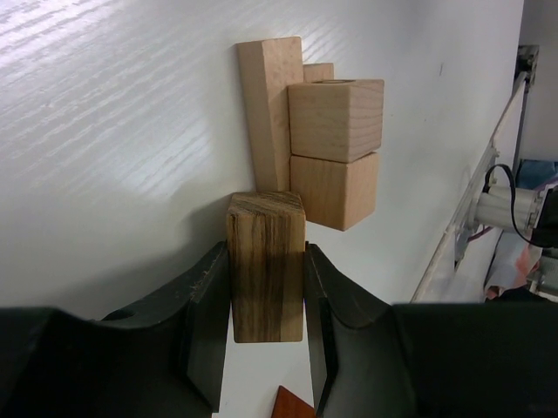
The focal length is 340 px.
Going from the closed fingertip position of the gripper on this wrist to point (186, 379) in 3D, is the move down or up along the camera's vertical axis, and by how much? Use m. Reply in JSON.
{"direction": "down", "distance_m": 0.020}

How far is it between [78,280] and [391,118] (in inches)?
8.79

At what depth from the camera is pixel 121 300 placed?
120mm

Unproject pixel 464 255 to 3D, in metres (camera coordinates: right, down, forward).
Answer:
(0.312, 0.079, 0.583)

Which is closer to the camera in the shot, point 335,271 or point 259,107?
point 335,271

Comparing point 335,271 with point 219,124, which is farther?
point 219,124

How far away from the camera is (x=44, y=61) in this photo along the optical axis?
0.088m

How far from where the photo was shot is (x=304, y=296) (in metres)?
0.138

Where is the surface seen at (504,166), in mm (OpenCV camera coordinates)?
(313, -60, 477)

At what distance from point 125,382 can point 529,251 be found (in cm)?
108.7

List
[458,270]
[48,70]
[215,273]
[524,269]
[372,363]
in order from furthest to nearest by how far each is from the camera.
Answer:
1. [524,269]
2. [458,270]
3. [215,273]
4. [48,70]
5. [372,363]

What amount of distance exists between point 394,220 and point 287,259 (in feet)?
0.654

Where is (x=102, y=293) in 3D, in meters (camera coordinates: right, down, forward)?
(-0.060, 0.028, 0.114)

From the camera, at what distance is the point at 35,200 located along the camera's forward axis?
93mm

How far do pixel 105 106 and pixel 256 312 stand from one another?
0.300 ft

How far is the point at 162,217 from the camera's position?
12.5 cm

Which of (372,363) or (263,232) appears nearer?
(372,363)

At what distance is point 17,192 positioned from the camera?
90mm

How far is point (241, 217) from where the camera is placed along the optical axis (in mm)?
126

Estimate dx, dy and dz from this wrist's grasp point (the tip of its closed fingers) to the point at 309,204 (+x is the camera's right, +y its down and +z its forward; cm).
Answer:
(2.0, -2.1, 1.0)

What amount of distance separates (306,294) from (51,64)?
108 millimetres

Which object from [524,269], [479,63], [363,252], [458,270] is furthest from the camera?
[524,269]

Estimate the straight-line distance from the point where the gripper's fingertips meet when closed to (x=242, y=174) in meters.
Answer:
0.036

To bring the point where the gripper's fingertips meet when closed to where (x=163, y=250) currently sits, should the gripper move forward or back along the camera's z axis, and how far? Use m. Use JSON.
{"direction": "back", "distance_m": 0.021}

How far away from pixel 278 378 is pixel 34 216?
6.83 inches

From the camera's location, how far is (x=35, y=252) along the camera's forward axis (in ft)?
0.315

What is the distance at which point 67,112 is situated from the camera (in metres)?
0.094
